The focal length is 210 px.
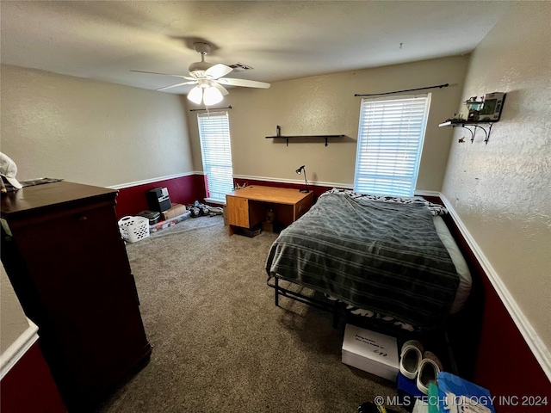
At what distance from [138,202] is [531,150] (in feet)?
14.9

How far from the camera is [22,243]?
35.7 inches

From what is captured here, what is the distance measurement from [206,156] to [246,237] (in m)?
2.12

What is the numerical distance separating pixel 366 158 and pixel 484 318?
2281mm

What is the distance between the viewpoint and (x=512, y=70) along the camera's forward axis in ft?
4.08

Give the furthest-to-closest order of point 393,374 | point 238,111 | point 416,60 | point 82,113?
point 238,111
point 82,113
point 416,60
point 393,374

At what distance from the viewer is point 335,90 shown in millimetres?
2992

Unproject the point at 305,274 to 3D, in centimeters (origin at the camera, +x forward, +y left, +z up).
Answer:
(172, -24, -56)

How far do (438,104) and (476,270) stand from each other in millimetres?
2097

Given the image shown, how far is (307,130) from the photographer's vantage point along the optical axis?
3.32 metres

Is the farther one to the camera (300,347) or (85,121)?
(85,121)

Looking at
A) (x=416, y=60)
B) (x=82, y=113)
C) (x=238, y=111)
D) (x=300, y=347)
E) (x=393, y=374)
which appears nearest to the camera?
(x=393, y=374)

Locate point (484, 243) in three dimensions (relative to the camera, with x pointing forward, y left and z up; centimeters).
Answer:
(128, -126, -22)

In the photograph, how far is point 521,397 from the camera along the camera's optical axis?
0.78 m

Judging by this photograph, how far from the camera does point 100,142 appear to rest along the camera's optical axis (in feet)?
10.3

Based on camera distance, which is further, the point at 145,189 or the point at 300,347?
the point at 145,189

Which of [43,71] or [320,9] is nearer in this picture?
[320,9]

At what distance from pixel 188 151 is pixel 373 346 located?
4509 millimetres

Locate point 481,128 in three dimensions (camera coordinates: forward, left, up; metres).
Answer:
(1.57, -1.53, 0.58)

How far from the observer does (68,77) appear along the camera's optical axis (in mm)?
2754

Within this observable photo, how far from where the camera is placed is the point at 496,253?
112cm

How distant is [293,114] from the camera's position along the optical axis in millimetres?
3373

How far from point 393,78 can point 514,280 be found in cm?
263
